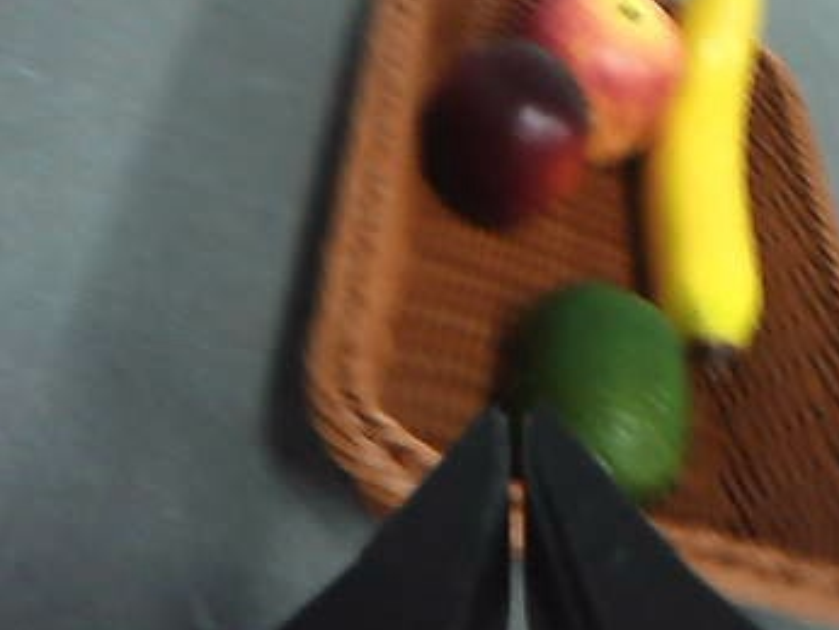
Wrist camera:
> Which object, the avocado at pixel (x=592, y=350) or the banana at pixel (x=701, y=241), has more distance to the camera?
The banana.
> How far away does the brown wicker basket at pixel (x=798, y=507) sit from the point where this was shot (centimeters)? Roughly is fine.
36 cm.
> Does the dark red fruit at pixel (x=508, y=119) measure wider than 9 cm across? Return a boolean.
False
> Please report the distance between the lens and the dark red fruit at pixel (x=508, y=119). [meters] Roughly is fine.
0.38 m.
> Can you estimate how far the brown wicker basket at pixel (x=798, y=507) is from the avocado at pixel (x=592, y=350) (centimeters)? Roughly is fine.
10 cm.
